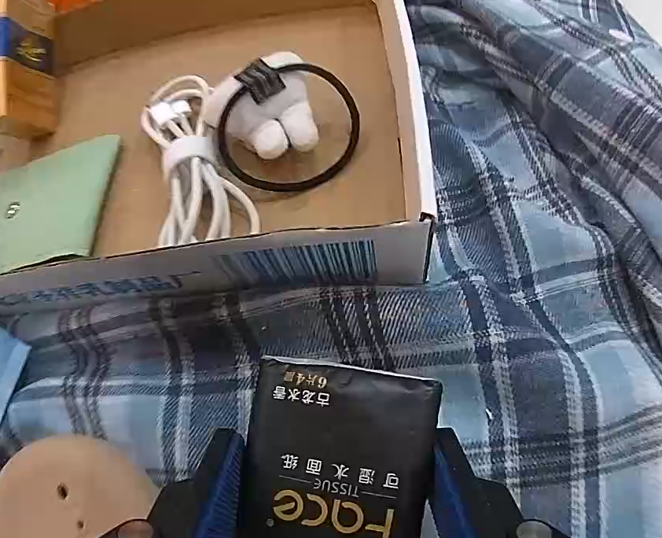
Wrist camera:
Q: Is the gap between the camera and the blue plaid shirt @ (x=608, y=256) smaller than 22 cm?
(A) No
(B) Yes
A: B
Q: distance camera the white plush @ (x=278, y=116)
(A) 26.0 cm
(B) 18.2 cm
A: B
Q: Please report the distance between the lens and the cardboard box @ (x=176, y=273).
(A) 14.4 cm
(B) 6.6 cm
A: A
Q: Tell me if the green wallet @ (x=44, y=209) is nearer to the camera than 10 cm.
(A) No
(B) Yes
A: A
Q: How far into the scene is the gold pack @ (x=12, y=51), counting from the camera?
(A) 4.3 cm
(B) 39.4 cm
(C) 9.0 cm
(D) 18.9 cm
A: D
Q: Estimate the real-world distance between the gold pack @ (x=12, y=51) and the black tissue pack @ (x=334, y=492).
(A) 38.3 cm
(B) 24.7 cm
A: B
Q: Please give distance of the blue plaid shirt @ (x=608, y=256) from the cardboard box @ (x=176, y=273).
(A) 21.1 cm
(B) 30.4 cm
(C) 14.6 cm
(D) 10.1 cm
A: C
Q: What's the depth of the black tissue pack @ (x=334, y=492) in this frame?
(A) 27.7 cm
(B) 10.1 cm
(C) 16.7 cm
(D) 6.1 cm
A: B
